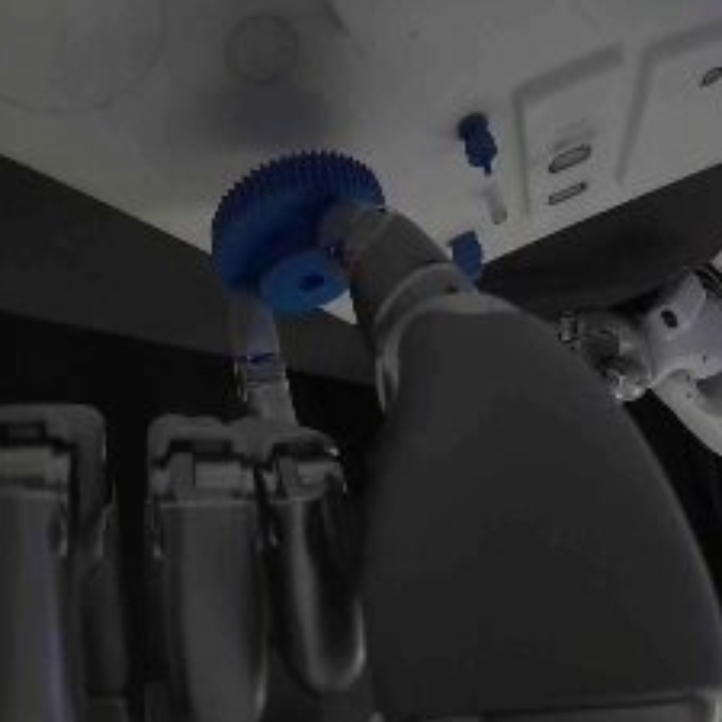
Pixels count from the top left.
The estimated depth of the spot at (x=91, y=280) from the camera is 203 millimeters.
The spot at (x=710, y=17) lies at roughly 131 millimeters from the camera.
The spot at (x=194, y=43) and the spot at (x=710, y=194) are 434 millimeters apart.
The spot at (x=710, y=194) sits 315 millimeters from the camera.
